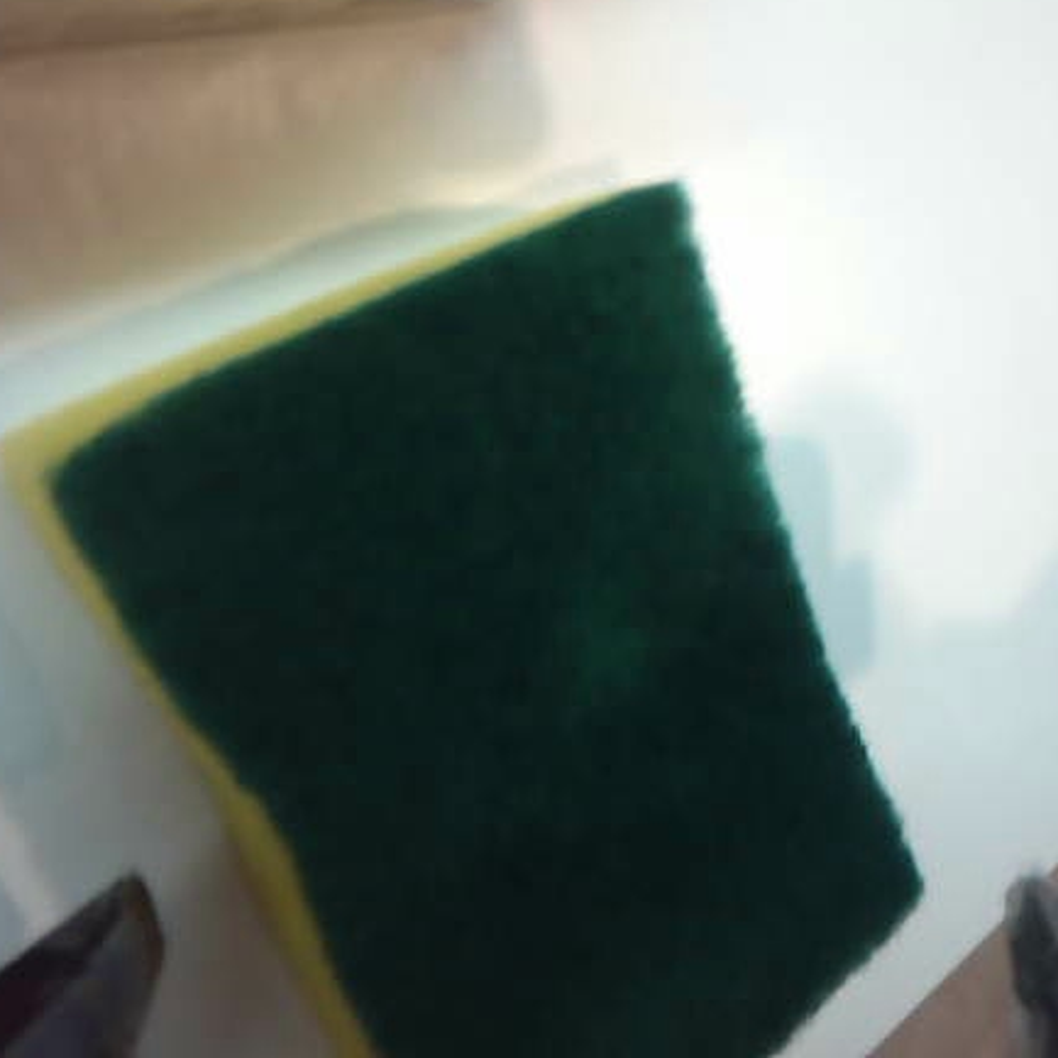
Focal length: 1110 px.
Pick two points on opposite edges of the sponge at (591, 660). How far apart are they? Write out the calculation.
Real size ≈ 6.8 cm
Endpoints: (231, 801), (800, 580)
Apparent size = √((800 - 231)² + (801 - 580)²) = 610 px
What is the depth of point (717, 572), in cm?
12.9
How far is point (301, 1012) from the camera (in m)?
0.130
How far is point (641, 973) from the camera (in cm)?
12.5
